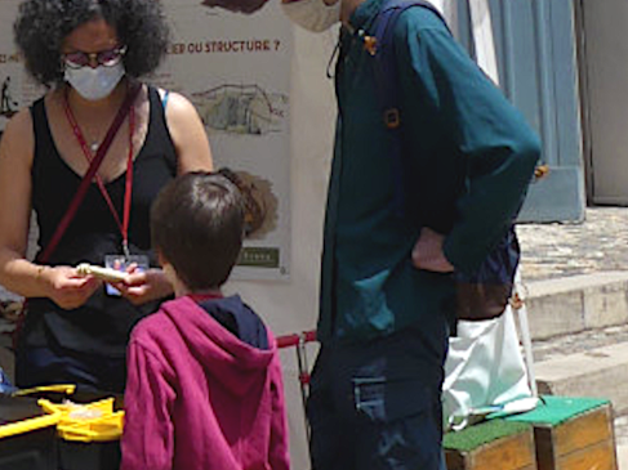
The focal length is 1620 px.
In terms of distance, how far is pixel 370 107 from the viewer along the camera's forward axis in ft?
10.8

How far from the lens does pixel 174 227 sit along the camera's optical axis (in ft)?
9.84

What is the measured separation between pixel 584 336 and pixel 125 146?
3.90 m

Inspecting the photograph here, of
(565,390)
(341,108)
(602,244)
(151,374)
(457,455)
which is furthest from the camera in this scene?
(602,244)

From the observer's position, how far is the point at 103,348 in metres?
3.58

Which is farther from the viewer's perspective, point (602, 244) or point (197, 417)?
point (602, 244)

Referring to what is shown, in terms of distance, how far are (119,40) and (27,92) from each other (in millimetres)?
1559

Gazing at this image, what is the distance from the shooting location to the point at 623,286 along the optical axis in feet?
24.2

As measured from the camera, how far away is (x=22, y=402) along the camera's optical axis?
9.99 feet

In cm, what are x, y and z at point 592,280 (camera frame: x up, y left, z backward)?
(-21, -127, -740)

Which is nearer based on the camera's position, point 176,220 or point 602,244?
point 176,220

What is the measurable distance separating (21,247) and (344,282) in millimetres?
785

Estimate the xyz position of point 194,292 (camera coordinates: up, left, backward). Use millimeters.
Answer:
(-109, 226, -3040)

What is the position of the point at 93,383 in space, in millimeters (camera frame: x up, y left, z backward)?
(-329, 489, -3584)

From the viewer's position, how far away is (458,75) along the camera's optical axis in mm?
3168

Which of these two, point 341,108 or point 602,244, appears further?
point 602,244

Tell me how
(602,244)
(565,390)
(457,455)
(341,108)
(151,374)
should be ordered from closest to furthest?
(151,374) < (341,108) < (457,455) < (565,390) < (602,244)

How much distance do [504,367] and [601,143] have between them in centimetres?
644

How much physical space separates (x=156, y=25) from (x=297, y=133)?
912 millimetres

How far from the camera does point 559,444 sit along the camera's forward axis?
15.5 ft

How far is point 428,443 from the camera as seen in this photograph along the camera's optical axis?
3335mm

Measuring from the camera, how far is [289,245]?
4.51 m
